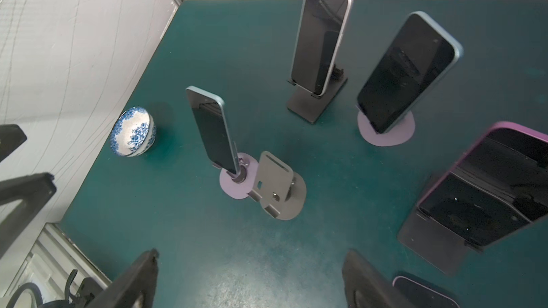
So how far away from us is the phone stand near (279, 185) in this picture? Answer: approximately 13.0 inches
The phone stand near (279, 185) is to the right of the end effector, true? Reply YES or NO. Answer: YES
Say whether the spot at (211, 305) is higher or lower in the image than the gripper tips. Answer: lower
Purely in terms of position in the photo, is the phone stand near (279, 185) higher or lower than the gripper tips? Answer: higher
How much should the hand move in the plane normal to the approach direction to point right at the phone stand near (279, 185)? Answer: 1.9 inches right, 4.8 inches down
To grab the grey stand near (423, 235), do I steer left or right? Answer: right
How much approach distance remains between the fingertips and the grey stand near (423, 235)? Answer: approximately 6.1 inches
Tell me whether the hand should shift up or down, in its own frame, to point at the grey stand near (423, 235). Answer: down
